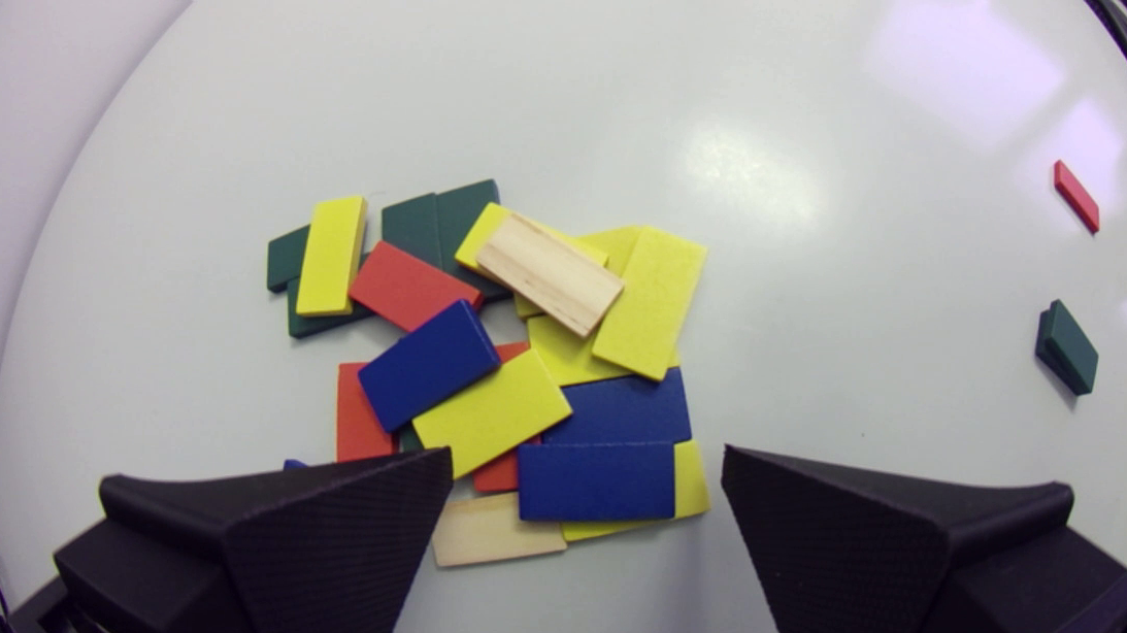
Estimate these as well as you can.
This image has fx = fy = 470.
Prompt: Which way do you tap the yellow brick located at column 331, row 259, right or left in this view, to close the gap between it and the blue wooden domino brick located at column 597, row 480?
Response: right

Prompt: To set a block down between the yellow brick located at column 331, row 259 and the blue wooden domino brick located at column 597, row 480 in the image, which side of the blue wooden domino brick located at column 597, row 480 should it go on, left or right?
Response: left

